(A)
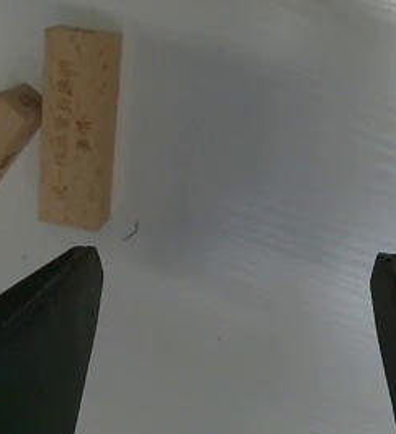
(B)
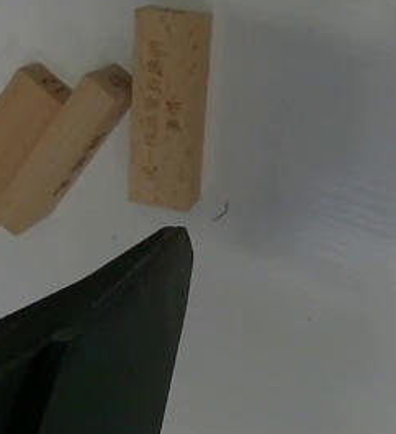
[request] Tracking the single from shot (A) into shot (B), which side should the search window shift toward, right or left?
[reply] right
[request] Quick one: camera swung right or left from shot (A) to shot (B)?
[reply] left
